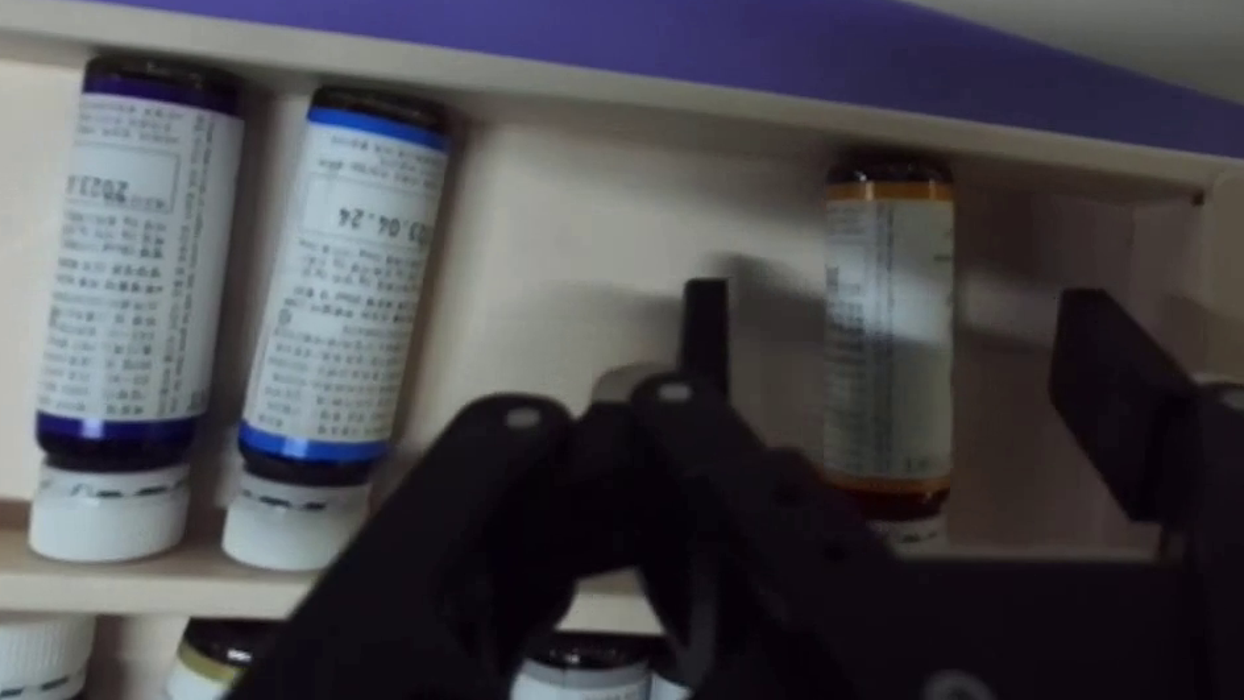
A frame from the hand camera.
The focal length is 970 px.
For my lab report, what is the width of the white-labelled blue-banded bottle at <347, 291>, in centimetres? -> Approximately 2.4 centimetres.
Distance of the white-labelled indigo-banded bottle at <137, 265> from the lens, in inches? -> 6.0 inches, roughly.
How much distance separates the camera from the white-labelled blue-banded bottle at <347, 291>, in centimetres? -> 16.1 centimetres from the camera.
